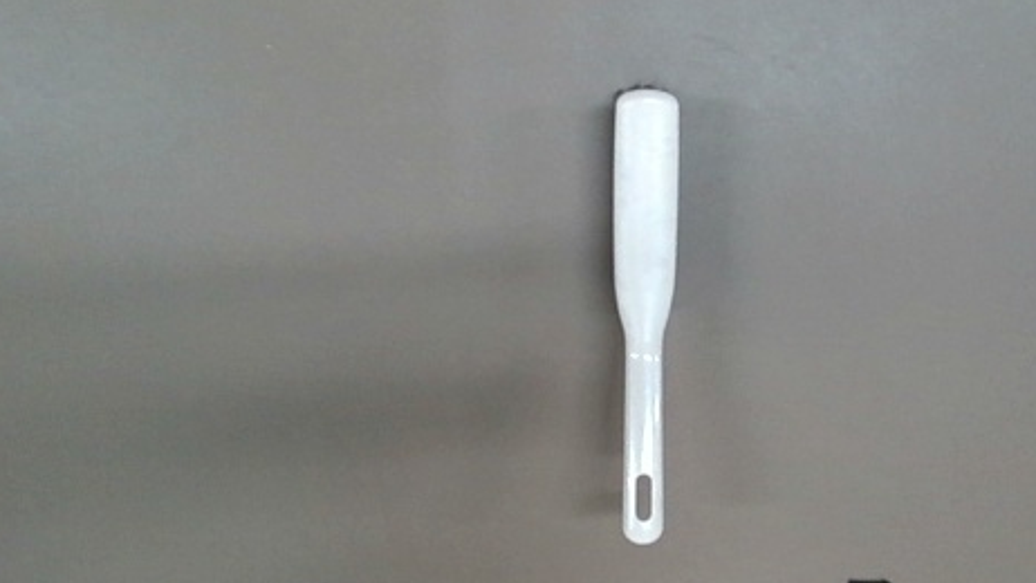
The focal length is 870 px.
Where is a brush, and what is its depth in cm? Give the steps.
Pixel: (644, 281)
Edge pixels: (644, 88), (644, 543)
Span in pixels = 543 − 88 = 455 px
Physical span ≈ 27.5 cm
Depth = focal length × physical span ÷ span in pixels = 870 × 27.5 ÷ 455 = 52.6 cm
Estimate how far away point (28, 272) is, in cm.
57.6
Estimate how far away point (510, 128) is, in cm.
57.0
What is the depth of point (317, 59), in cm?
55.9
